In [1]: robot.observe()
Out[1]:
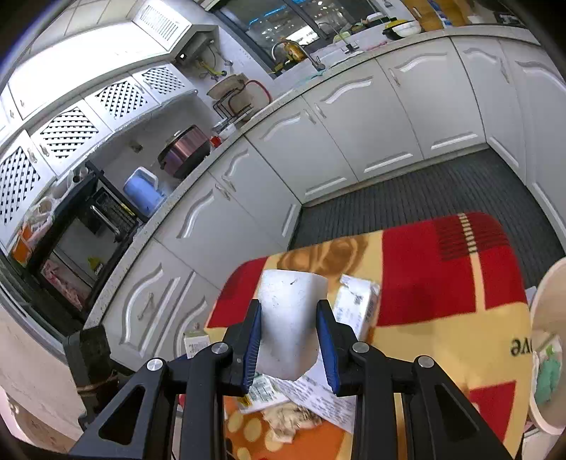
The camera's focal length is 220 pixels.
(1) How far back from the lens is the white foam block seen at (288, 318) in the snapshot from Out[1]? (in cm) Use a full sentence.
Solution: The white foam block seen at (288, 318) in the snapshot from Out[1] is at a depth of 10.1 centimetres.
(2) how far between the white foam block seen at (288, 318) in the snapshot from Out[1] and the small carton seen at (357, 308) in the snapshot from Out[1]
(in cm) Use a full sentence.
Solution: The small carton seen at (357, 308) in the snapshot from Out[1] lies at a distance from the white foam block seen at (288, 318) in the snapshot from Out[1] of about 17.0 centimetres.
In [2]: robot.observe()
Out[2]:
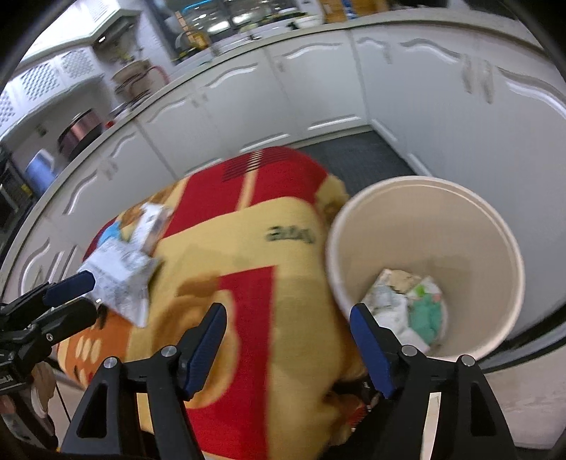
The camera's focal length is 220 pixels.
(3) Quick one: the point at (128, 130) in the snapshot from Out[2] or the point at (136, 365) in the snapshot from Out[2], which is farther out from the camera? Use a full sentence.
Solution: Ranking the point at (136, 365) in the snapshot from Out[2] and the point at (128, 130) in the snapshot from Out[2] by depth, the farther comes out as the point at (128, 130) in the snapshot from Out[2].
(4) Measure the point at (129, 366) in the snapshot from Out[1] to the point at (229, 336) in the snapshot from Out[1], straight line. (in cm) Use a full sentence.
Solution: The point at (129, 366) in the snapshot from Out[1] and the point at (229, 336) in the snapshot from Out[1] are 72.9 centimetres apart.
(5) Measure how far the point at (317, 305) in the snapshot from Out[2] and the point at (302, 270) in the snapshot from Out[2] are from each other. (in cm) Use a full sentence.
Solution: distance from the point at (317, 305) in the snapshot from Out[2] to the point at (302, 270) in the snapshot from Out[2] is roughly 3.1 centimetres
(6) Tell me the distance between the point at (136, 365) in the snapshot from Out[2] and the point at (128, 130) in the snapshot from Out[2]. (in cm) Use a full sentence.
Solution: The segment joining the point at (136, 365) in the snapshot from Out[2] and the point at (128, 130) in the snapshot from Out[2] has a length of 145.4 centimetres.
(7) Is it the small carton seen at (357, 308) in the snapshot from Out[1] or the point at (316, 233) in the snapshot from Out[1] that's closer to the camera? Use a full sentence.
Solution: Of the two, the small carton seen at (357, 308) in the snapshot from Out[1] and the point at (316, 233) in the snapshot from Out[1], the one nearest the camera is the small carton seen at (357, 308) in the snapshot from Out[1].
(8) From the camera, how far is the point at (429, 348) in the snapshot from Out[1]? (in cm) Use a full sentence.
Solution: Judging by eye, the point at (429, 348) in the snapshot from Out[1] is 17.4 centimetres from the camera.
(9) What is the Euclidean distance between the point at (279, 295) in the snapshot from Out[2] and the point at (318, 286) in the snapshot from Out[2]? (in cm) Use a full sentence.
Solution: The distance of the point at (279, 295) in the snapshot from Out[2] from the point at (318, 286) in the snapshot from Out[2] is about 3.7 centimetres.
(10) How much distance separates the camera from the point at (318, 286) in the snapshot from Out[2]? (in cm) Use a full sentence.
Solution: The image puts the point at (318, 286) in the snapshot from Out[2] at a depth of 18.0 centimetres.
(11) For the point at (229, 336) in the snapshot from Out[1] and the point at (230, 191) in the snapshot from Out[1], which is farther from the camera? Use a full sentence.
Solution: When the point at (229, 336) in the snapshot from Out[1] and the point at (230, 191) in the snapshot from Out[1] are compared by camera distance, the farther is the point at (230, 191) in the snapshot from Out[1].
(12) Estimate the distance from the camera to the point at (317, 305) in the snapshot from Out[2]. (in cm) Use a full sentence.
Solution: The distance between the lens and the point at (317, 305) in the snapshot from Out[2] is 16.8 centimetres.
